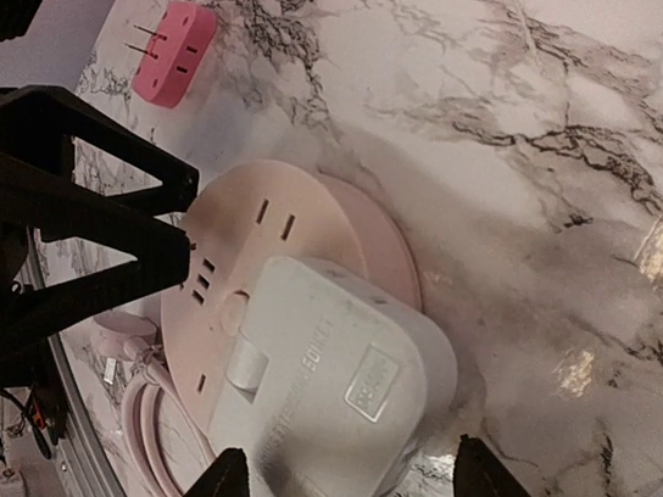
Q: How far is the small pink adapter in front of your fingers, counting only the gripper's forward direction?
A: Roughly 17.2 centimeters.
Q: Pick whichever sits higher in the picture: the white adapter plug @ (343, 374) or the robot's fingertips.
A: The white adapter plug @ (343, 374).
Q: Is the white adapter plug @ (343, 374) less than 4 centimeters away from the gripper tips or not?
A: Yes.
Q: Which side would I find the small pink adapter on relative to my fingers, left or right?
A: Left.
